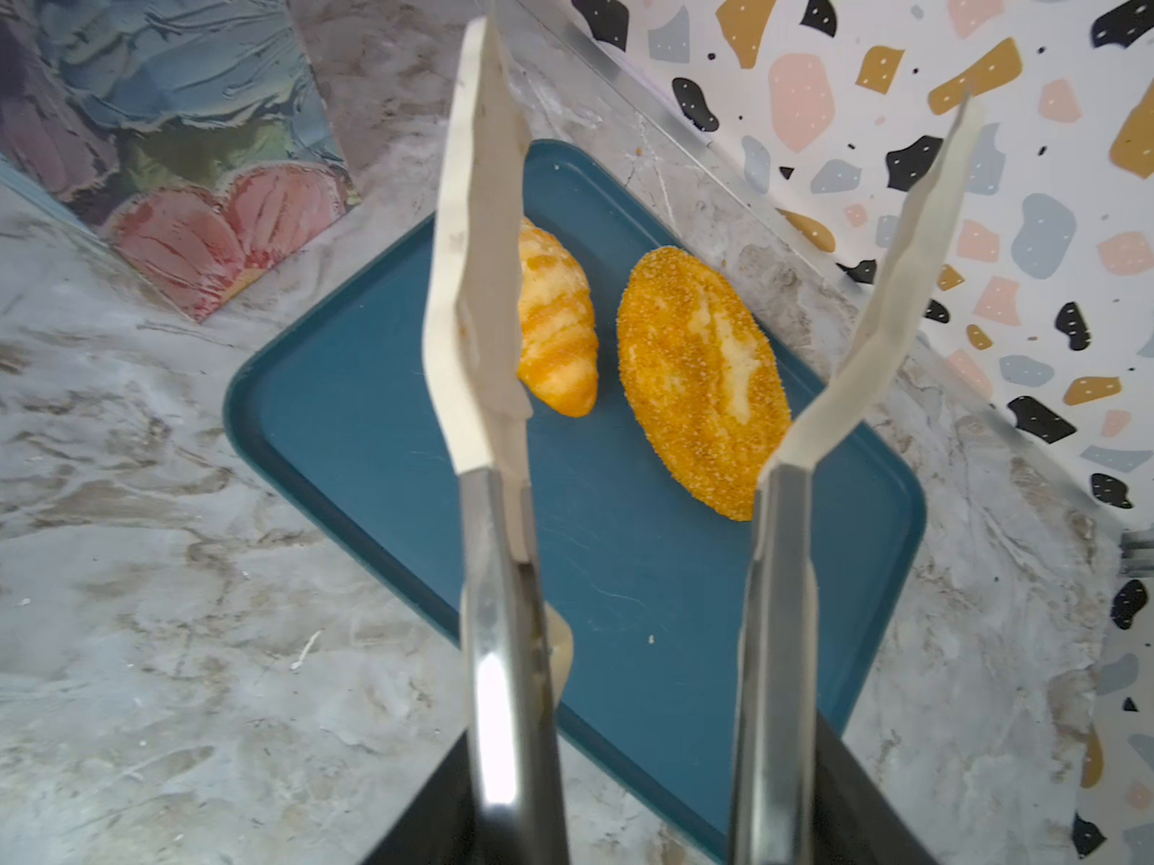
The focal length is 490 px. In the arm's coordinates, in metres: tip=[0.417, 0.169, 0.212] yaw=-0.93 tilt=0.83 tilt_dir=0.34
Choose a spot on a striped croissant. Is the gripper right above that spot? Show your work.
Striped croissant: pixel (555, 295)
Where the gripper would land: (642, 706)
Gap right in the image ≈ -0.007 m
Gap up in the image ≈ 0.165 m
Image right, in the arm's axes = (cos(yaw), sin(yaw)) = (cos(-0.93), sin(-0.93)) = (0.598, -0.802)
Image up, in the arm's axes = (-sin(yaw), cos(yaw)) = (0.802, 0.598)
Move = gap right × image right + gap up × image up = -0.007 × (0.598, -0.802) + 0.165 × (0.802, 0.598) = (0.128, 0.104) m
Target = tip + move = (0.417, 0.169) + (0.128, 0.104) = (0.545, 0.273) m
Length of the move = √(0.128² + 0.104²) = 0.165 m
Lined up (within 0.02 m)? 0.165 ≥ 0.02, so no
